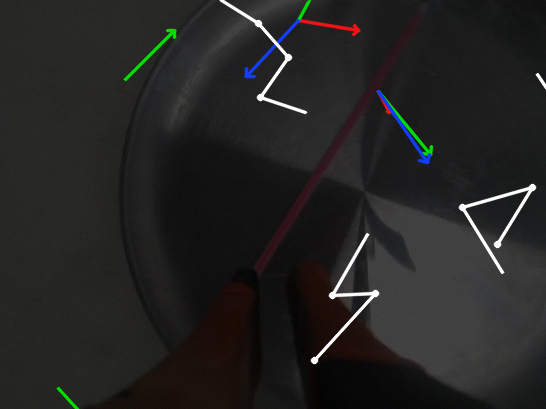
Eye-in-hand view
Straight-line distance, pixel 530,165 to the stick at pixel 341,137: 96 mm.
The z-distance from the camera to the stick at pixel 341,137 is 231 mm.
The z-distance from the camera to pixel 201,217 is 240 mm.
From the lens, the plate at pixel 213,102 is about 242 mm away.
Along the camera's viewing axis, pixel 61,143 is 257 mm out.
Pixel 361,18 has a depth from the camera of 234 mm.
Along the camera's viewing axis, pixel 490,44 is 222 mm out.
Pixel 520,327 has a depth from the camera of 213 mm.
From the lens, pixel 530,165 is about 216 mm away.
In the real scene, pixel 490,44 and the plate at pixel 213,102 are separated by 151 mm, point to point.
